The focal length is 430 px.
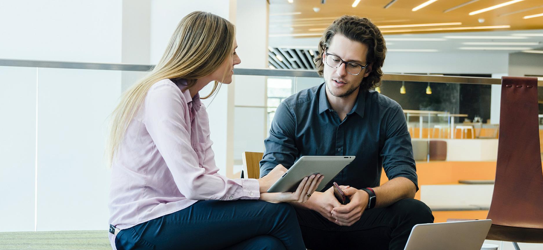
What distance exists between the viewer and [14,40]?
336 centimetres

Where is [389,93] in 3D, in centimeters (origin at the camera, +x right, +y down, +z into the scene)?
(79, -21, 287)

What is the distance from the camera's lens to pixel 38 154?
2819 mm

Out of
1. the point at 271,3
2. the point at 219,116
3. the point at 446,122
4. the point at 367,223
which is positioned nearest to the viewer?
the point at 367,223

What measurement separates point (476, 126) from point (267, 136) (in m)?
1.90

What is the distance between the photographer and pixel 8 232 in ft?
5.70

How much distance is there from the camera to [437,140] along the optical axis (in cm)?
415

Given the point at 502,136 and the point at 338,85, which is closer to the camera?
the point at 338,85

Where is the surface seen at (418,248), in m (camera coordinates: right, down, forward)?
(0.46, 0.38, 1.34)

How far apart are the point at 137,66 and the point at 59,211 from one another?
44.2 inches

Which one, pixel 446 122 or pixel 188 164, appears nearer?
pixel 188 164

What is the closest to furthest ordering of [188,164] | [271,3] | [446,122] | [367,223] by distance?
1. [188,164]
2. [367,223]
3. [446,122]
4. [271,3]

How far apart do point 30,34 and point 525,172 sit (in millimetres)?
3532

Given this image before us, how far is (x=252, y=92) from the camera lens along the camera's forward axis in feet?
11.2

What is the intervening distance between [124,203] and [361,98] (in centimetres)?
102

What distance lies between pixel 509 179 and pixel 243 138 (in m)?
1.85

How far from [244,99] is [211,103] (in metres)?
0.29

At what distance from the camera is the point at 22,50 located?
338 centimetres

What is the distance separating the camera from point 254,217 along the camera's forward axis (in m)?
1.24

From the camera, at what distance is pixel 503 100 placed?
7.21ft

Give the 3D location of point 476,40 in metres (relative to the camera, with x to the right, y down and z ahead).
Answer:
(5.49, -2.26, 11.53)

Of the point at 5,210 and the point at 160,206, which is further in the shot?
the point at 5,210

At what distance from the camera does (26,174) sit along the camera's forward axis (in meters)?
2.81
